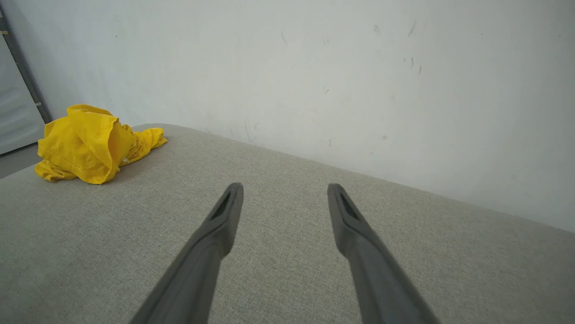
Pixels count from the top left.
What's the camera depth reading for point (506, 169)? Answer: That's 43.2 cm.
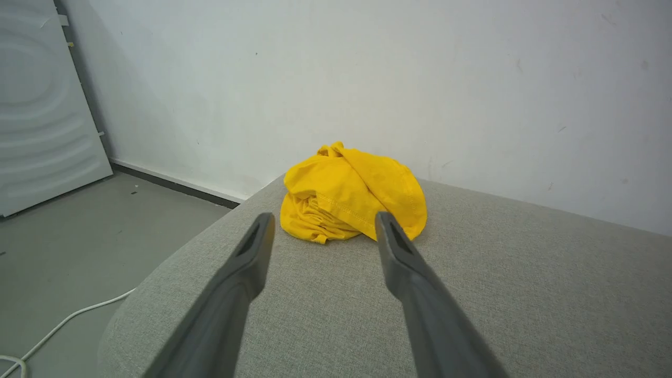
What's the camera depth reading for point (380, 15)? Answer: That's 56.8 cm.
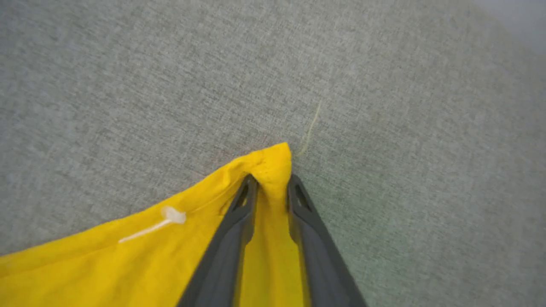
What's the camera depth reading for point (91, 45)? Answer: That's 9.9 cm.
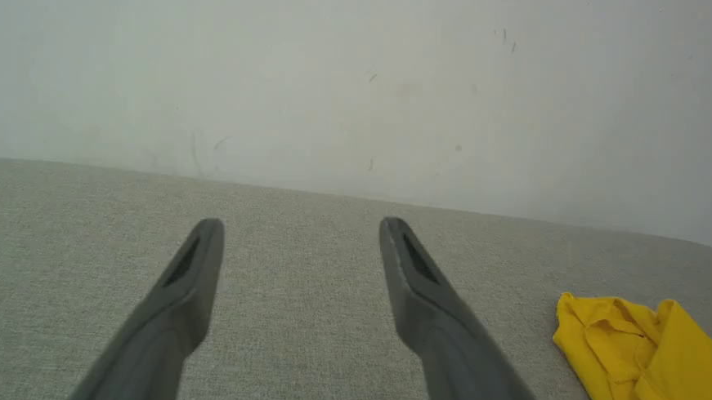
What's the camera depth reading for point (91, 126)? Answer: That's 53.1 cm.
